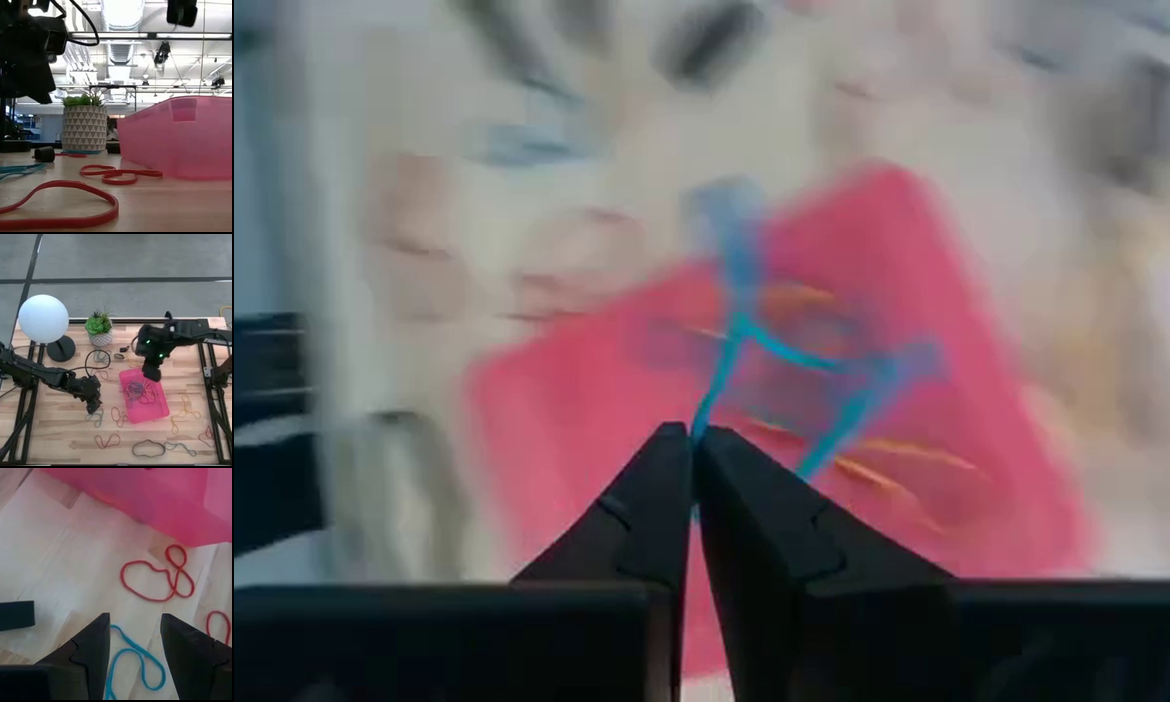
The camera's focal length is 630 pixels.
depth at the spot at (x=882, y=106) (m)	0.35
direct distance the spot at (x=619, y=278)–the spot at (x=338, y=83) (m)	0.28
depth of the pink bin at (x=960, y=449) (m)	0.34
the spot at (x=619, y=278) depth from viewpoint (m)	0.39
